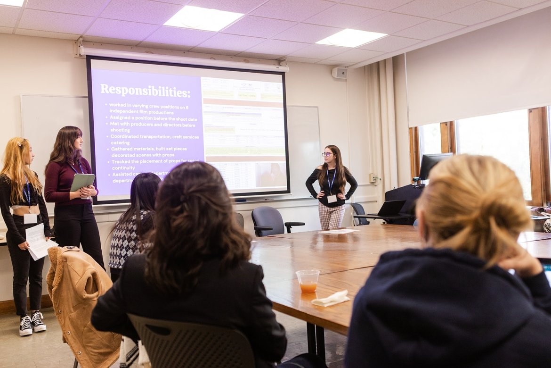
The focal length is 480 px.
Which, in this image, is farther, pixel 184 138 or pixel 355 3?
pixel 184 138

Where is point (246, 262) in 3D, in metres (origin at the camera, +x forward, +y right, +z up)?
(1.26, -0.08, -0.20)

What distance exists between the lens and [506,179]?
0.84m

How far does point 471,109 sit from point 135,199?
4528 mm

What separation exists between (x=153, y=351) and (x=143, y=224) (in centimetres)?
121

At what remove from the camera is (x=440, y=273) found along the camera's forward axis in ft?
2.64

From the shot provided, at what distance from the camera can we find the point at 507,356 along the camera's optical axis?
794 millimetres

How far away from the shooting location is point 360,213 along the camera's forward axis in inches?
249

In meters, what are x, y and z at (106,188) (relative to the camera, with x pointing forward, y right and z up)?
(4.89, -1.72, -0.05)

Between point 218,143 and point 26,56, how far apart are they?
6.95 feet

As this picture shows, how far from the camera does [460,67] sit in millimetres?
5812

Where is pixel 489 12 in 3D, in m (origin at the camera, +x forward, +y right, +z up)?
(4.64, 2.06, 1.65)

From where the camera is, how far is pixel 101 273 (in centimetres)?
237

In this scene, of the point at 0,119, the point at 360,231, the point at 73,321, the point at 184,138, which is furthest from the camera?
the point at 184,138

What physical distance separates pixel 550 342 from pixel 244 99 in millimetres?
5198

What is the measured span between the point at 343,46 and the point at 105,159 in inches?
116

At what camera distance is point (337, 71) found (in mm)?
6445

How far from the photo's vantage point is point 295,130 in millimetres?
6203

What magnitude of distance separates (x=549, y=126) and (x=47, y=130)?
509 cm

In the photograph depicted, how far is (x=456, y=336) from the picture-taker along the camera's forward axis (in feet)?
2.54

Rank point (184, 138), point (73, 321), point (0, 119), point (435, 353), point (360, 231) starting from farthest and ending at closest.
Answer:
1. point (184, 138)
2. point (0, 119)
3. point (360, 231)
4. point (73, 321)
5. point (435, 353)

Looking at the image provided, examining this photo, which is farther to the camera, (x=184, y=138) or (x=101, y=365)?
(x=184, y=138)

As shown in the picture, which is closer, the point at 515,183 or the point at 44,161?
the point at 515,183
